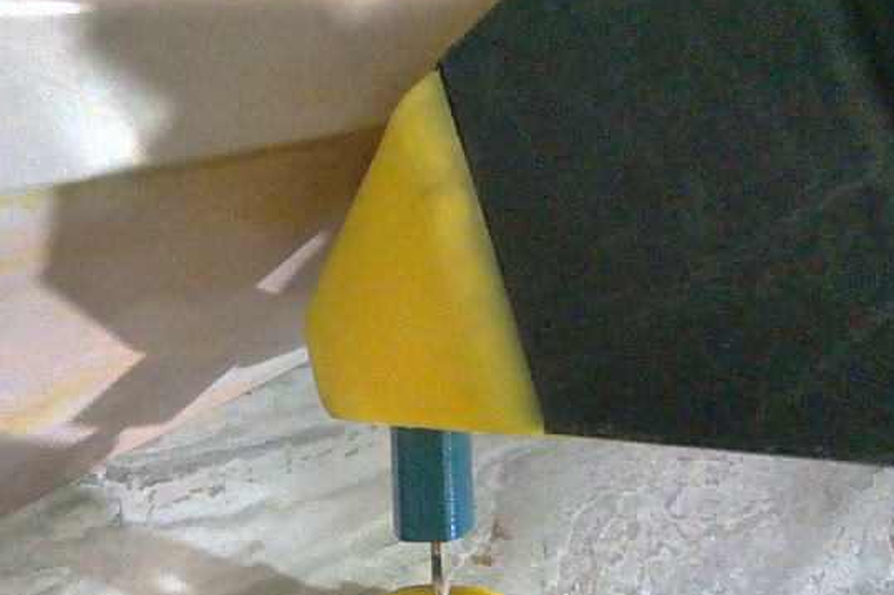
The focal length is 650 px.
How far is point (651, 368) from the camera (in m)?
0.050
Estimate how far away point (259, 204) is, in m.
0.075
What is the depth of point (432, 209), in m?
0.060
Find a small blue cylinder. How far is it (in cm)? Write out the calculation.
Pixel: (430, 459)
Endpoints: (393, 484), (471, 484)
Size in pixels = 471 - 393 = 78 px
Physical size ≈ 1.1 cm
Depth = focal length × physical size / size in pixels = 650 × 1.1 / 78 = 9.2 cm
